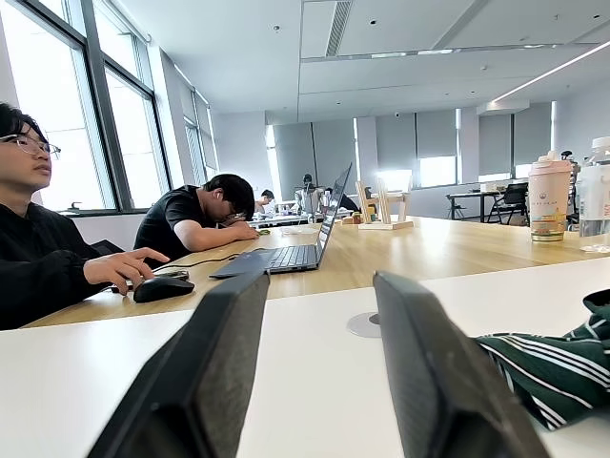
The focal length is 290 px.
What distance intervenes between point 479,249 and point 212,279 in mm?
567

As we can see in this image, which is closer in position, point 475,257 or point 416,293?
point 416,293

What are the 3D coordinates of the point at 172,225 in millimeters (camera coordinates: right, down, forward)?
(-491, -81, 1010)

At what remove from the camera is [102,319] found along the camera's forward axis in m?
0.43

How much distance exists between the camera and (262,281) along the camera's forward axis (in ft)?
0.30

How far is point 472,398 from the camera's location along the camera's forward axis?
0.183ft

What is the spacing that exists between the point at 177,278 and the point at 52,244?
20.87 inches

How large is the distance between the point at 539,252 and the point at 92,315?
775mm

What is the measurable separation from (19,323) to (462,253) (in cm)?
82.4

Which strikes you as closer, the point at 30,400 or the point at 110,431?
the point at 110,431

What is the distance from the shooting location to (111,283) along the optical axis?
53.8 centimetres

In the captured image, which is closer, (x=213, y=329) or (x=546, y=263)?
(x=213, y=329)

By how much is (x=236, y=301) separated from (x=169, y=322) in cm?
33.4

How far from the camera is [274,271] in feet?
1.91

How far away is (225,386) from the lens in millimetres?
64

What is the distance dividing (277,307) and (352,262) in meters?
0.28

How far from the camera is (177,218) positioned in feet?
3.37

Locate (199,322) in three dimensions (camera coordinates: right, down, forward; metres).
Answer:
(-0.025, 0.017, 0.065)

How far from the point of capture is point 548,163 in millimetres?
592

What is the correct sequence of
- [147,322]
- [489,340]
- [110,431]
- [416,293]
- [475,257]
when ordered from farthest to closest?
[475,257], [147,322], [489,340], [416,293], [110,431]

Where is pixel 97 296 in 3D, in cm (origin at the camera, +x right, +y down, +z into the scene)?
(-41.2, 9.1, 55.5)

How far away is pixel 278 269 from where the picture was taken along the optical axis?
58.4cm

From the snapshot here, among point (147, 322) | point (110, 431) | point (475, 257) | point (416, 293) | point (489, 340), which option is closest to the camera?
point (110, 431)
